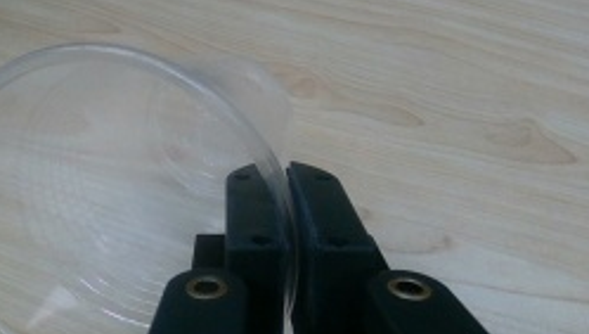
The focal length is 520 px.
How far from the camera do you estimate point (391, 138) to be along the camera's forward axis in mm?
244

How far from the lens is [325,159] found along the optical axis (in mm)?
233

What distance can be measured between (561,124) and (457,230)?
0.084 m

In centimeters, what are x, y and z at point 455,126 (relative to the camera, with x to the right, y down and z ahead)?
(7.3, -1.8, 25.1)

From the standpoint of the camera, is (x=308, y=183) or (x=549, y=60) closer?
(x=308, y=183)

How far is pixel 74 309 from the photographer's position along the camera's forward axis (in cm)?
16.4

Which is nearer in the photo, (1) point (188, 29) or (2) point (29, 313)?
(2) point (29, 313)

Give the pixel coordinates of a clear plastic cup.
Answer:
[105, 195]

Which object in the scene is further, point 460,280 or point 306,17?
point 306,17

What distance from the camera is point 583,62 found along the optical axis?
28.4cm

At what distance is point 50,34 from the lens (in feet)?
0.866

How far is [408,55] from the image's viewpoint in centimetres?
27.7

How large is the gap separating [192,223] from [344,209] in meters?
0.091

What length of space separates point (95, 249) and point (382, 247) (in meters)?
0.111

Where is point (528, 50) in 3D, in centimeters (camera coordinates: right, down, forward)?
(12.0, -6.0, 28.7)

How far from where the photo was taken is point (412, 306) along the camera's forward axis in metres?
0.069

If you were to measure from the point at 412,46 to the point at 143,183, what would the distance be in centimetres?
17.2

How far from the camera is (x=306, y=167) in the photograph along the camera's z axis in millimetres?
121
